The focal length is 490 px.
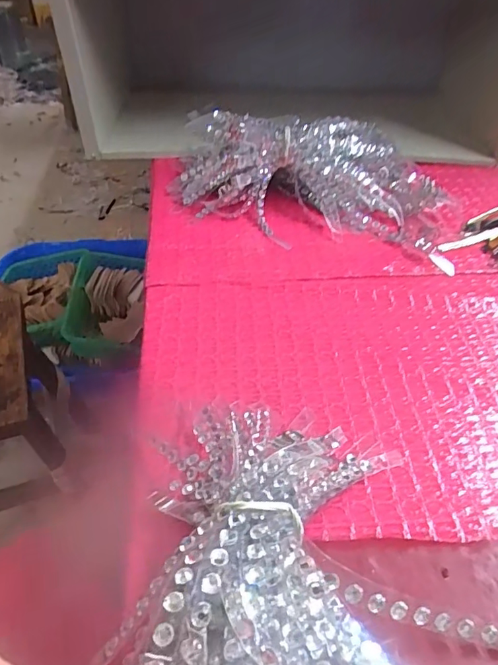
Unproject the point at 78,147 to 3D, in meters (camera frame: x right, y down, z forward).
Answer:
(-0.877, -0.948, 2.536)

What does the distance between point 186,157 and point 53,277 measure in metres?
1.016

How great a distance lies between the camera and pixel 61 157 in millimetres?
2603

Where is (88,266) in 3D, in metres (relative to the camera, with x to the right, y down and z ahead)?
(-0.484, -0.198, 1.487)

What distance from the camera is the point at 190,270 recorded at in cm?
49.1

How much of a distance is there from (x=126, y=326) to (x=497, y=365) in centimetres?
105.1

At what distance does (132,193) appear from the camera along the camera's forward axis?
2.262 meters

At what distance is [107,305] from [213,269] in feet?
3.237

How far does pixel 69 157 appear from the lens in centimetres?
258.6

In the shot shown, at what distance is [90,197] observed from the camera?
2297 mm

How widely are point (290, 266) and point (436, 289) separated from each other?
14.2cm

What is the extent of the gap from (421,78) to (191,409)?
0.916m

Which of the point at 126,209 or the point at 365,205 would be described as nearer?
the point at 365,205

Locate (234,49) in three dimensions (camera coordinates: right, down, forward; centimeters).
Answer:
(-2.5, -48.4, 84.4)

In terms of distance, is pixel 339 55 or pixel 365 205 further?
pixel 339 55

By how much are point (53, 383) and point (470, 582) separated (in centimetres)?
101.9

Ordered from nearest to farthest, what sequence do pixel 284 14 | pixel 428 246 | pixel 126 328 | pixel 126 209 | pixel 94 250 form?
pixel 428 246 → pixel 284 14 → pixel 126 328 → pixel 94 250 → pixel 126 209

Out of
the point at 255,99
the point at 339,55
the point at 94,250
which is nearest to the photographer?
the point at 339,55

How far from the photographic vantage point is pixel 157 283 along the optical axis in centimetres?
47.3

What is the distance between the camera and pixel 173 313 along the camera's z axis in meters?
0.445

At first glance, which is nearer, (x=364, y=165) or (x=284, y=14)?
(x=364, y=165)

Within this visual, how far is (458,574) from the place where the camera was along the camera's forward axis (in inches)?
10.39

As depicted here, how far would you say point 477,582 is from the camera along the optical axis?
261 mm
